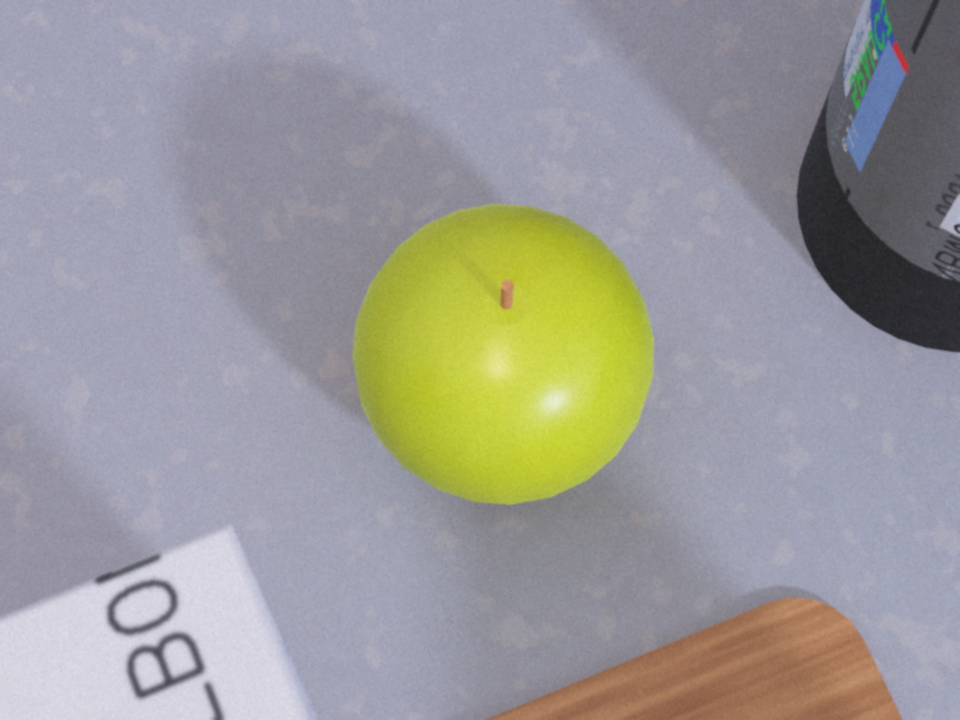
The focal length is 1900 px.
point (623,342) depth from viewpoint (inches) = 15.6
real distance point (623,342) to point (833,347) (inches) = 3.0
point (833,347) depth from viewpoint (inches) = 17.8
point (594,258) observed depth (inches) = 15.8
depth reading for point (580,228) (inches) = 16.1
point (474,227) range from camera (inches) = 15.8
